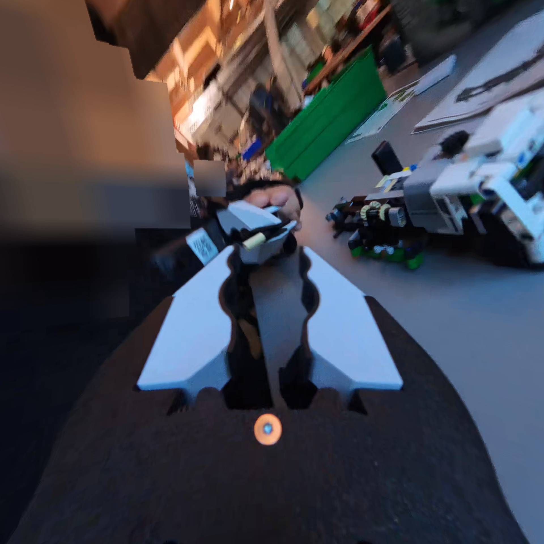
point [387, 160] distance from lens:
20.6 cm
measured distance point [367, 65] to point [310, 146]:
18.8 cm
point [528, 428] to point [292, 326] straight line:
17.3 cm
